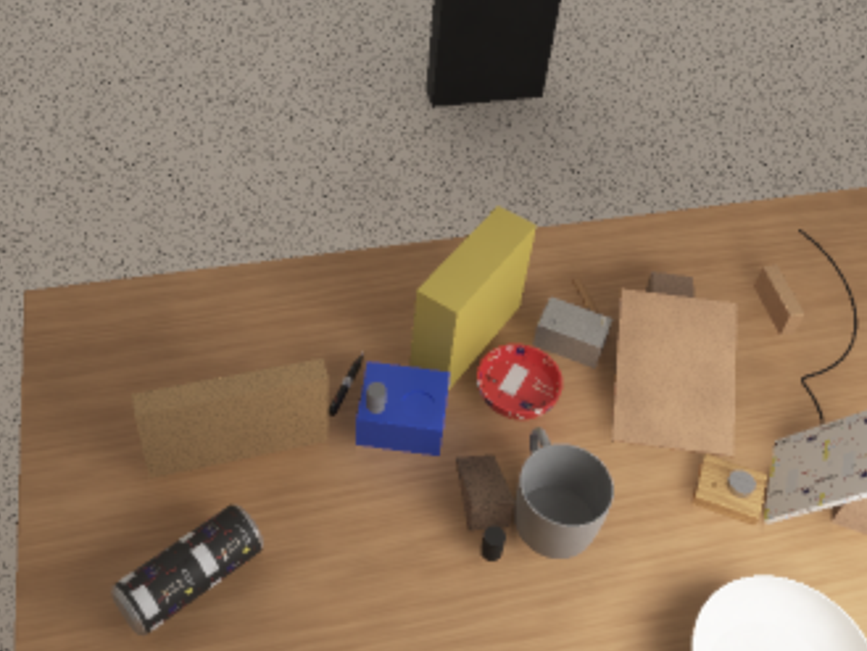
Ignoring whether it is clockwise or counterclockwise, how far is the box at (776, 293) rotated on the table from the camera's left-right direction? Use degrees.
79 degrees
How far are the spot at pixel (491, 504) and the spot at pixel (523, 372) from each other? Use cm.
20.2 cm
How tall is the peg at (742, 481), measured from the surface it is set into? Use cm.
0.9 cm
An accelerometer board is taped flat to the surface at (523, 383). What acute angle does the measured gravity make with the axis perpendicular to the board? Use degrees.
0 degrees
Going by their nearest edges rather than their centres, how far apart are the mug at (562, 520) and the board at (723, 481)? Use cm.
10.4 cm
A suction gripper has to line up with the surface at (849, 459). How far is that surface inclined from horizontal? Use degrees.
56 degrees
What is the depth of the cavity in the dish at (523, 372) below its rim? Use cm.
1.8 cm
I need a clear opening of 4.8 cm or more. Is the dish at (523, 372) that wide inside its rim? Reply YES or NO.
YES
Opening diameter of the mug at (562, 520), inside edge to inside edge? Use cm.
8.7 cm
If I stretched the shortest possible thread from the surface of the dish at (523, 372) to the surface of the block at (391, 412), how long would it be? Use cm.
3.3 cm
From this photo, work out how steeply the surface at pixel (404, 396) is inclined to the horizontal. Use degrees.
7 degrees
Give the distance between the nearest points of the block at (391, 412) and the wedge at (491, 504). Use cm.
1.7 cm
